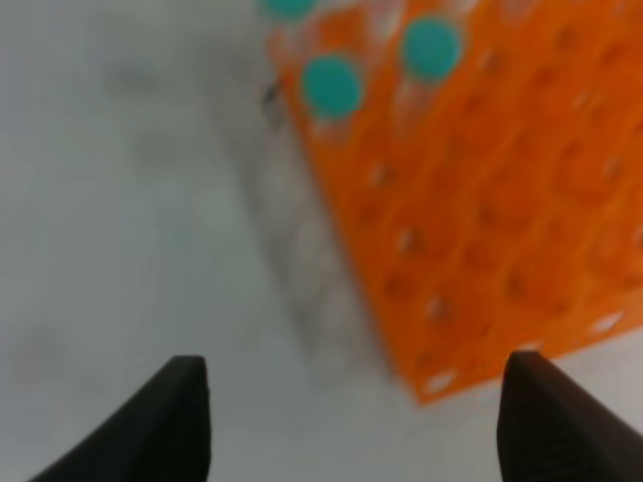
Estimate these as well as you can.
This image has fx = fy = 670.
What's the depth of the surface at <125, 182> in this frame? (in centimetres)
31.0
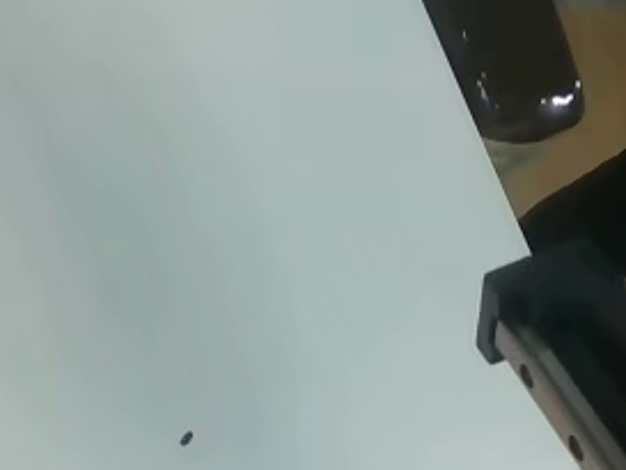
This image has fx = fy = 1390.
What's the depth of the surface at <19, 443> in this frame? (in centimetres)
33.6
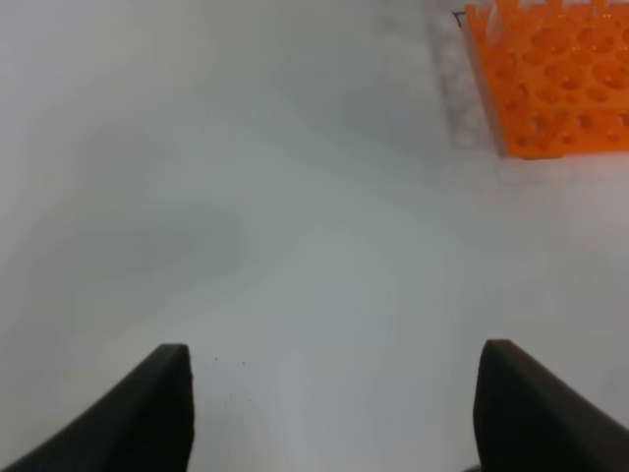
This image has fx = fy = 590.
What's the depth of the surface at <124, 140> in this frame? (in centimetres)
46.2
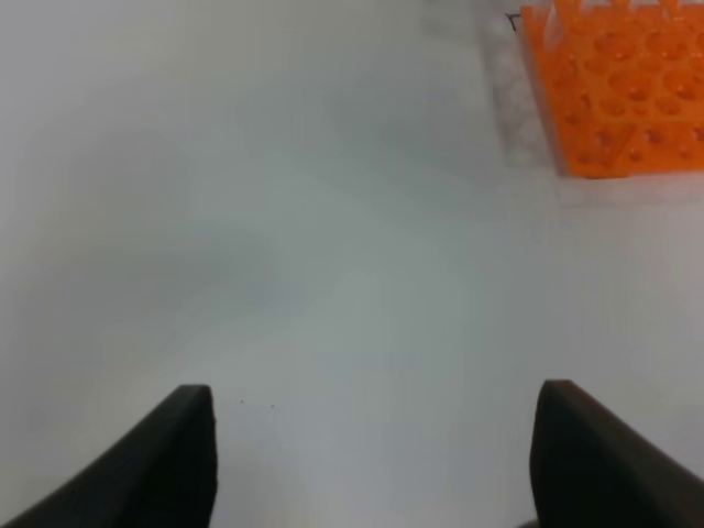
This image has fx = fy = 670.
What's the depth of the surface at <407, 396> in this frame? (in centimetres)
39.0
